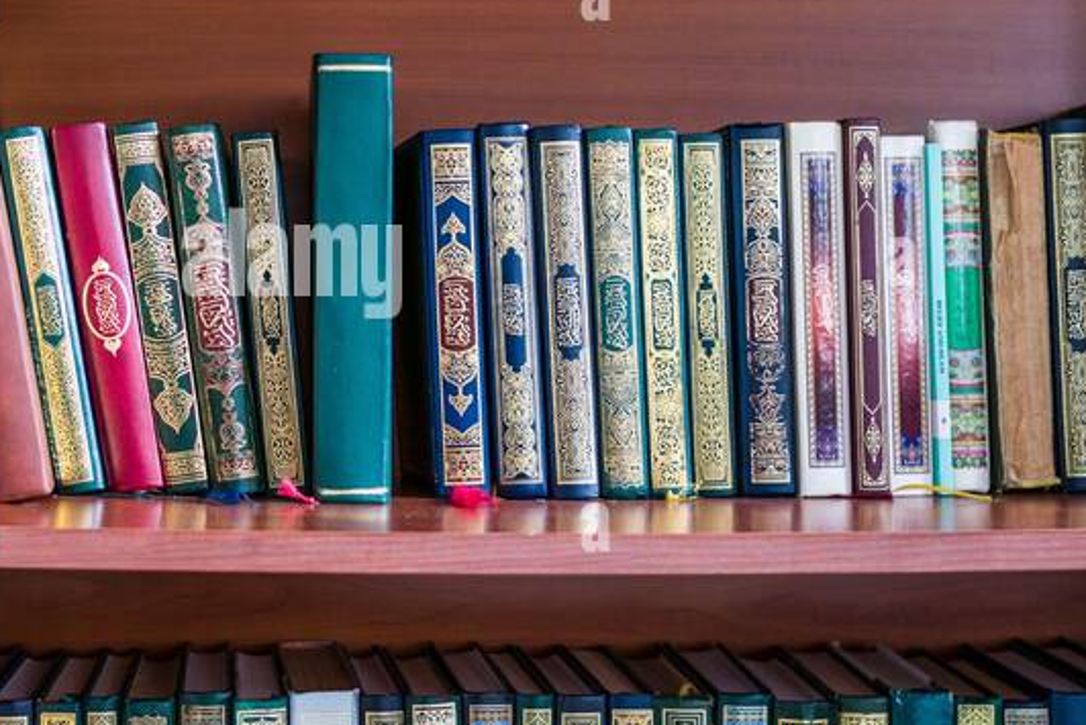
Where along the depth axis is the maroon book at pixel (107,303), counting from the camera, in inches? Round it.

Looks like 42 in.

